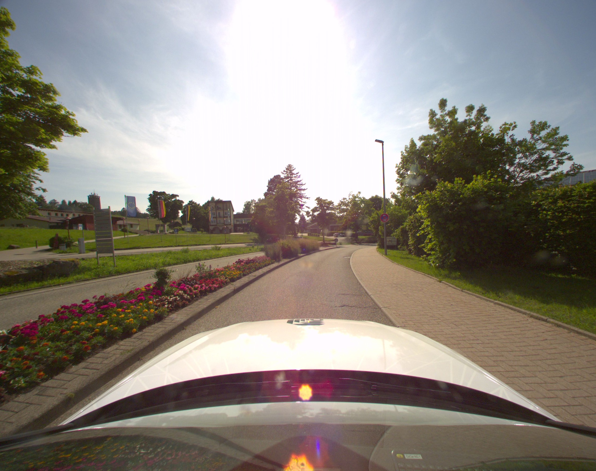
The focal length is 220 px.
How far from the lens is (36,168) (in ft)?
28.5

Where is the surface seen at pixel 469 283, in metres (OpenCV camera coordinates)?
(4.24, 1.23, 5.65)

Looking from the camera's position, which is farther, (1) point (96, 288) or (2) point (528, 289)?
(1) point (96, 288)

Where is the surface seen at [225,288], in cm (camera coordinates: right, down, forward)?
(-210, 148, 615)

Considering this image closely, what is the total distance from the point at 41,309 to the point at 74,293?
6.26ft

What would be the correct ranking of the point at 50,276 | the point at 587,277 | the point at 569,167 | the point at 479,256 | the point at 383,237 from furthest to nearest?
the point at 383,237, the point at 569,167, the point at 50,276, the point at 479,256, the point at 587,277

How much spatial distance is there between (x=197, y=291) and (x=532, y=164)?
49.7 ft

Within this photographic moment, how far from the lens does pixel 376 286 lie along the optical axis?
254 inches

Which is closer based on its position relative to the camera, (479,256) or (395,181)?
(479,256)

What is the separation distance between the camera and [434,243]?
24.5 ft

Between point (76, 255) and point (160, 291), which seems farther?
point (76, 255)

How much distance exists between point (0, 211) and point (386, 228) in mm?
40417

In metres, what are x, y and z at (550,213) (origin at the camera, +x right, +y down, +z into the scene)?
(6.91, -0.56, 6.21)

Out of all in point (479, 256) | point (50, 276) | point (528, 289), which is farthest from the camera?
point (50, 276)

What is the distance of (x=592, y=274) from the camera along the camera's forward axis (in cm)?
553

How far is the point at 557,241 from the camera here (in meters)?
6.06

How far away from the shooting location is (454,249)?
728 centimetres

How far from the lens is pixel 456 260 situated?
743cm

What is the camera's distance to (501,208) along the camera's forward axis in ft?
21.9

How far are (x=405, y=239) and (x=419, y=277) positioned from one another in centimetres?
857

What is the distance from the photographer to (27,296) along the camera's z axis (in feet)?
21.0

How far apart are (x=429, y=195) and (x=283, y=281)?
5875mm

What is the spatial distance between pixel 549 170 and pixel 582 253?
7.93 m
